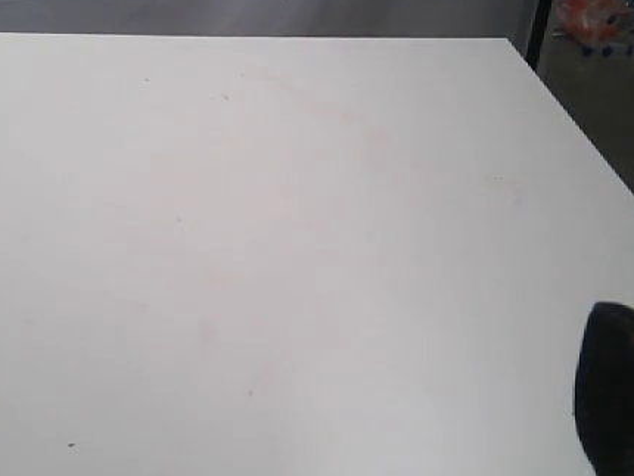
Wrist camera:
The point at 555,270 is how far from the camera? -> 17.1 inches.
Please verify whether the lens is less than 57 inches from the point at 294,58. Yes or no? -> Yes.
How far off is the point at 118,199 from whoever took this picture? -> 18.0 inches.
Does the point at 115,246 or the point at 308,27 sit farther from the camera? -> The point at 308,27.
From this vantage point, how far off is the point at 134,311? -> 15.0 inches.
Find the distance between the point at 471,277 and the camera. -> 16.7 inches.
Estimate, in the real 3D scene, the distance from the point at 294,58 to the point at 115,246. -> 11.6 inches.
